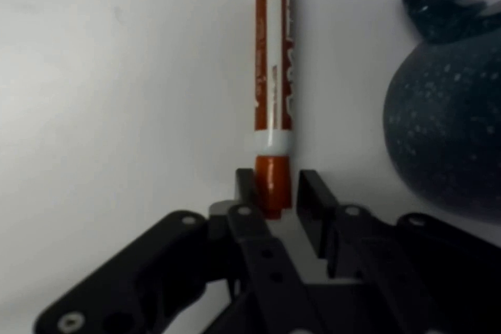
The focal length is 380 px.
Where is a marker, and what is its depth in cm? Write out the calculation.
Pixel: (266, 125)
Opposite edges: (255, 90), (292, 90)
Span in the image = 292 - 255 = 37 px
Real span ≈ 1.6 cm
Depth = focal length * real span / span in the image = 380 * 1.6 / 37 = 16.4 cm
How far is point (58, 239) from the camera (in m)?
0.176
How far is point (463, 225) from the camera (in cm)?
18.6
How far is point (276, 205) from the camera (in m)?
0.167
